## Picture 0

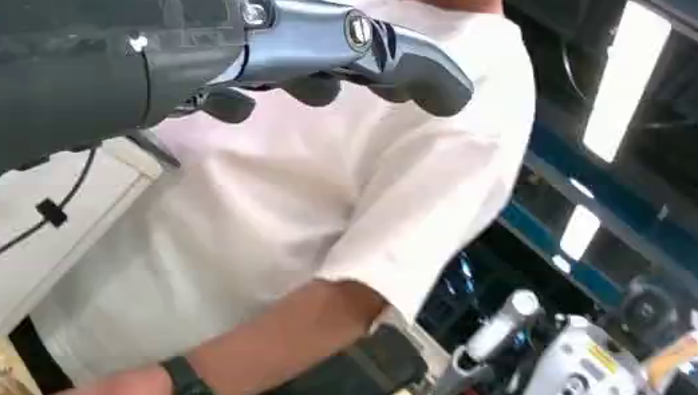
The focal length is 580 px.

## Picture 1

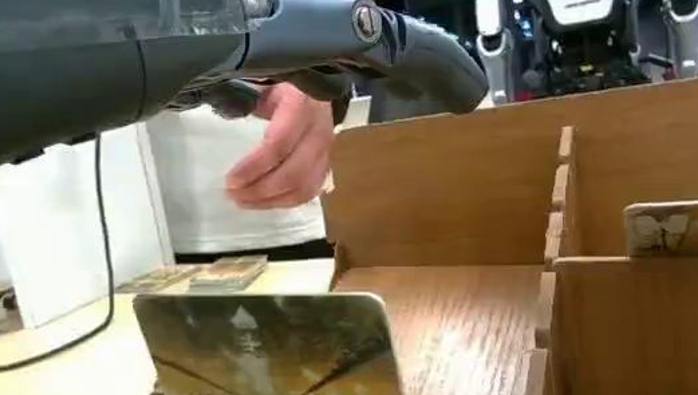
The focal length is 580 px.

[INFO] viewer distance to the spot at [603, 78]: 189.5cm
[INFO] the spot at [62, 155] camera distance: 54.9cm
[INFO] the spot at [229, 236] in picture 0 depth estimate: 62.9cm
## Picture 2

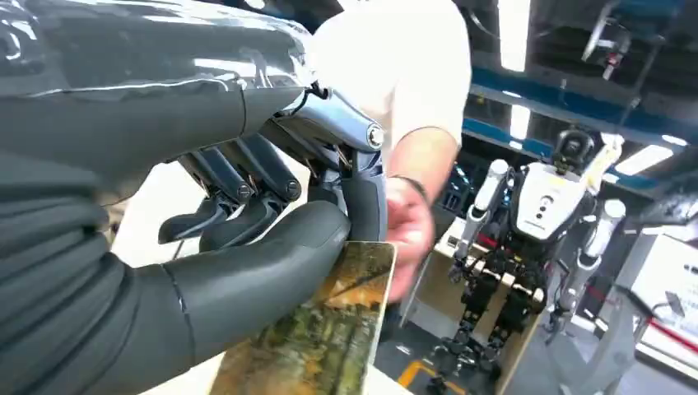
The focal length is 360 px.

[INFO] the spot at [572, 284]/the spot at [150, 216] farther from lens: the spot at [572, 284]
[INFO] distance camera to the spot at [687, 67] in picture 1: 184.4cm
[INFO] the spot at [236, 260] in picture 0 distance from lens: 62.7cm
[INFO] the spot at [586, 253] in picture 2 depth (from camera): 168.5cm
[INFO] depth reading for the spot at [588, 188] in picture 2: 168.7cm
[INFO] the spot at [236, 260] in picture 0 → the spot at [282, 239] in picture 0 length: 5.5cm
